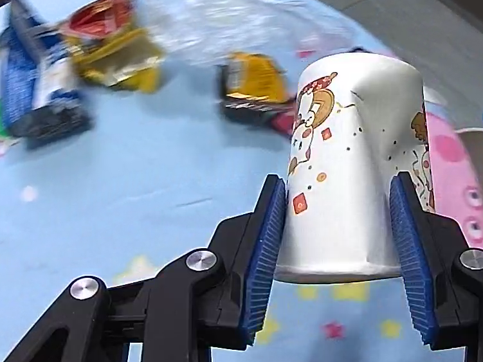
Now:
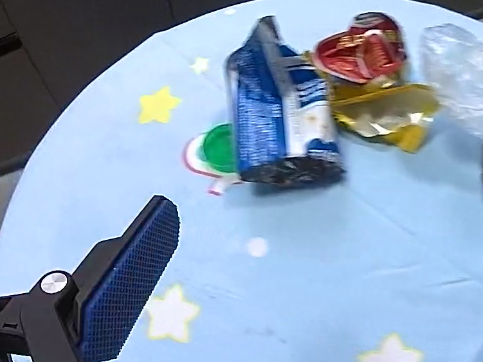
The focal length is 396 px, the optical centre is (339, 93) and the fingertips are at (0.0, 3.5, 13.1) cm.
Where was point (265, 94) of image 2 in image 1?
[27, 62]
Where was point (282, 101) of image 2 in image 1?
[38, 65]
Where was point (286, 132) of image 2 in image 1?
[37, 89]
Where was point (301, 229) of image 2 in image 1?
[62, 172]
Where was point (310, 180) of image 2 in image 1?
[67, 130]
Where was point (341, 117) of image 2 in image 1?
[90, 73]
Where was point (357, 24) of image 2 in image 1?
out of view
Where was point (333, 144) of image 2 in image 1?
[74, 93]
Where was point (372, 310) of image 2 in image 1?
[120, 234]
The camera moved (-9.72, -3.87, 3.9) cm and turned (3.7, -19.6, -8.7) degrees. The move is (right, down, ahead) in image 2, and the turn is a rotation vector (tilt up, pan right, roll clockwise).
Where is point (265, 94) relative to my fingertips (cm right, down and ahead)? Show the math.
Same point in image 1: (27, 62)
Lens distortion: too large to triangulate
Depth ~ 27.8 cm
Right of the camera = (x - centre x) * depth / focal length = (265 - 339) * 27.8 / 396 = -5.2 cm
Down from the camera = (y - centre y) * depth / focal length = (94 - 93) * 27.8 / 396 = 0.1 cm
Offset = (right, down, depth) - fingertips = (-5.2, 0.1, 27.8) - (0.0, 3.5, 13.1) = (-5.2, -3.4, 14.7) cm
Between the fingers? no
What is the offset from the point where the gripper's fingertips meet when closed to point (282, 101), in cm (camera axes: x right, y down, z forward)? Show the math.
Same point in image 1: (38, 65)
Lens distortion: too large to triangulate
Depth ~ 27.4 cm
Right of the camera = (x - centre x) * depth / focal length = (282 - 339) * 27.4 / 396 = -3.9 cm
Down from the camera = (y - centre y) * depth / focal length = (101 - 93) * 27.4 / 396 = 0.6 cm
Offset = (right, down, depth) - fingertips = (-3.9, 0.6, 27.4) - (0.0, 3.5, 13.1) = (-3.9, -2.9, 14.3) cm
Between the fingers? no
